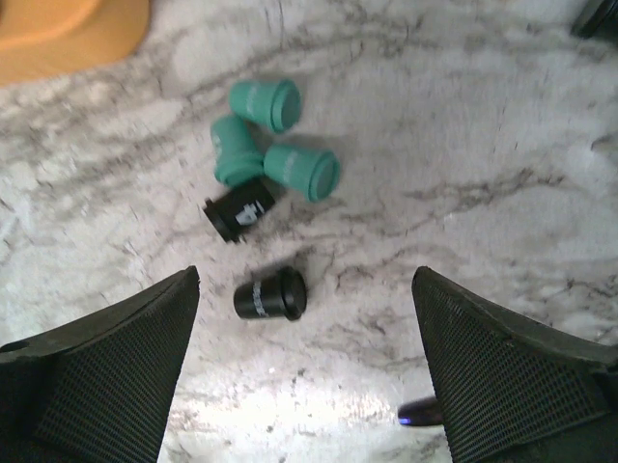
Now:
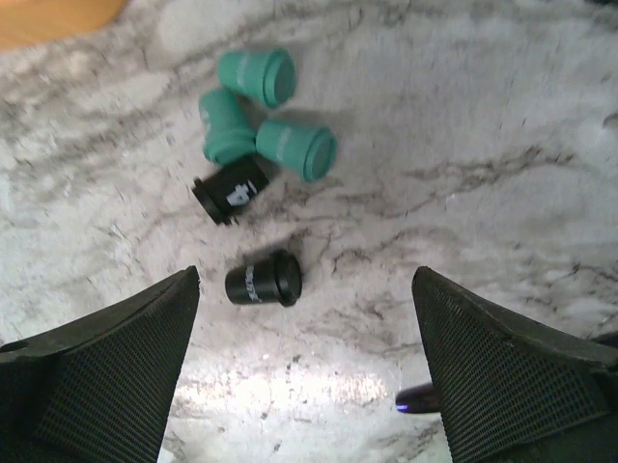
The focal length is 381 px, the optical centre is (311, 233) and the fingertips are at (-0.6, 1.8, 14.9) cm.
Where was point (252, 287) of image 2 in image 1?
[259, 302]
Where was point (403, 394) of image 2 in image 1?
[405, 408]
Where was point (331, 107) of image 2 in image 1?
[334, 132]
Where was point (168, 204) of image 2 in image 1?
[180, 223]
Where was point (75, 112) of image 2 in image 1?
[94, 137]
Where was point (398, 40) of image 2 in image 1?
[396, 71]
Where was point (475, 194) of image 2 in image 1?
[471, 213]
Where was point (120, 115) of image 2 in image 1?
[136, 139]
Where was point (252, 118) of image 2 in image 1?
[260, 142]
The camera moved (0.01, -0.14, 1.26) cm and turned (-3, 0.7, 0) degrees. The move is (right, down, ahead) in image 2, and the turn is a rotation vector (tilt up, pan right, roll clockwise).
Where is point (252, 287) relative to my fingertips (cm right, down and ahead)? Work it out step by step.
Same point in image 1: (259, 302)
Lens distortion: small
Without the rotation = (259, 302) rotated by (3, -0.7, 0) degrees = (255, 282)
Disparity in y = 282 - 287 = -5 px, too small to triangulate
Estimated depth ~ 23.1 cm
Right of the camera = (x - centre x) * depth / focal length = (252 - 311) * 23.1 / 381 = -3.6 cm
Down from the camera = (y - centre y) * depth / focal length = (287 - 233) * 23.1 / 381 = 3.3 cm
Offset = (right, down, depth) - fingertips = (-3.6, 3.3, 23.1) - (-0.6, 1.8, 14.9) = (-3.0, 1.5, 8.2) cm
Would the fingertips close on that exact spot? no
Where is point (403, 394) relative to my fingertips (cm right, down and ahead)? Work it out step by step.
Same point in image 1: (405, 408)
Lens distortion: small
Without the rotation = (405, 408) rotated by (3, -0.7, 0) degrees = (398, 384)
Disparity in y = 384 - 394 = -10 px
Pixels from centre = 384 - 233 = 151 px
Depth = (focal length * move down - pixels from centre * move ahead) / disparity = (381 * (-0.14) - 151 * 1.26) / (-10) = (-53.34 - 190.26) / (-10) = -243.6 / (-10) = 24.4 cm
Right of the camera = (x - centre x) * depth / focal length = (403 - 311) * 24.4 / 381 = 5.9 cm
Down from the camera = (y - centre y) * depth / focal length = (394 - 233) * 24.4 / 381 = 10.3 cm
Offset = (right, down, depth) - fingertips = (5.9, 10.3, 24.4) - (-0.6, 1.8, 14.9) = (6.5, 8.5, 9.5) cm
Would the fingertips close on that exact spot? no
